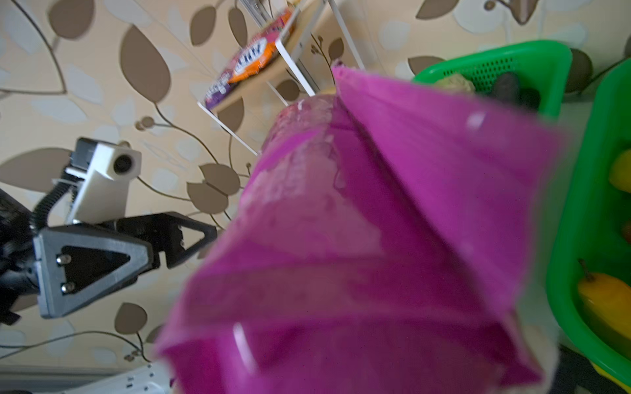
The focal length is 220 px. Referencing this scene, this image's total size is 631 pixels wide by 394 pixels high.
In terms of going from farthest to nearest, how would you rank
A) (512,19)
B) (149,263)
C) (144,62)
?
(144,62) > (512,19) > (149,263)

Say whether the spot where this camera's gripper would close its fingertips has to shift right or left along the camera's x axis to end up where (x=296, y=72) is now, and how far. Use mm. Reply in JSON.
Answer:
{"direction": "left", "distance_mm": 41}

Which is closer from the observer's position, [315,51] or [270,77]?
[270,77]

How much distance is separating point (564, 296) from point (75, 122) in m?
0.85

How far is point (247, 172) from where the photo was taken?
0.75 metres

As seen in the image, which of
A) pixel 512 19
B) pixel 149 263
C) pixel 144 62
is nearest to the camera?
pixel 149 263

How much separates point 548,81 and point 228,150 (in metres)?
0.74

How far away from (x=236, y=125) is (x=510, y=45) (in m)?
0.68

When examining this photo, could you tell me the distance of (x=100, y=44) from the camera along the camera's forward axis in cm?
48.0

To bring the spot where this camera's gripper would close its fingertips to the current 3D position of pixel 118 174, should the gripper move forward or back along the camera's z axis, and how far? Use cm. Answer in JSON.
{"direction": "forward", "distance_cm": 13.4}

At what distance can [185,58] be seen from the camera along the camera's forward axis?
1.901 ft

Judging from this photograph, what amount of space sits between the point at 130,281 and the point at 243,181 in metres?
0.55

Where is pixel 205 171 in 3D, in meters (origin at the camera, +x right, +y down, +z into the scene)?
(-0.356, -0.058, 0.663)

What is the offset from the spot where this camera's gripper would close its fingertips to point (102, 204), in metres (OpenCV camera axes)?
(-0.224, -0.039, 0.131)

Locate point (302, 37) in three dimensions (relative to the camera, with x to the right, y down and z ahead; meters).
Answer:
(-0.035, -0.236, 0.360)

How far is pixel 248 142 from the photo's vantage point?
2.383 ft

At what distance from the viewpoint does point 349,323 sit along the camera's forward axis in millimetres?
42

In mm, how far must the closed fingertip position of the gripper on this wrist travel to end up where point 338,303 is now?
59

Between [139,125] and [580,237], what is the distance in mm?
823

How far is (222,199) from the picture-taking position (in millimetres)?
710

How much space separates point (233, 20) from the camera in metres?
0.63

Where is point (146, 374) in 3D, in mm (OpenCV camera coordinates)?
(-310, 298, 385)

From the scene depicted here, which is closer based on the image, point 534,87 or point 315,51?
point 534,87

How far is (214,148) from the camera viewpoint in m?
0.67

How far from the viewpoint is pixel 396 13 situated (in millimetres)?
460

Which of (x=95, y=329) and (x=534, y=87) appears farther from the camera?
(x=95, y=329)

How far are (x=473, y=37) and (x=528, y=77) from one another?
12.0cm
